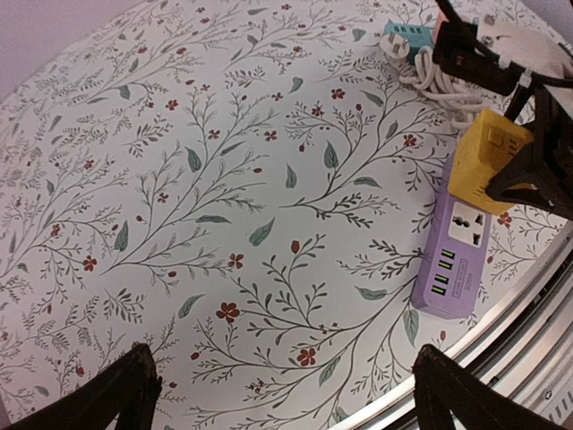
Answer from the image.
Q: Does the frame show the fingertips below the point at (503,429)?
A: no
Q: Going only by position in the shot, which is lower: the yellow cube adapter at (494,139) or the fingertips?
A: the fingertips
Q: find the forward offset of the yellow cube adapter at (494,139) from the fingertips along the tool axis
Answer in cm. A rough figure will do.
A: 13
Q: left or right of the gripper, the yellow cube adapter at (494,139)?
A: right
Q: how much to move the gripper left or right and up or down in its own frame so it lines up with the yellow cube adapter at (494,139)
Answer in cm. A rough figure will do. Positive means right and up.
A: (16, 6)
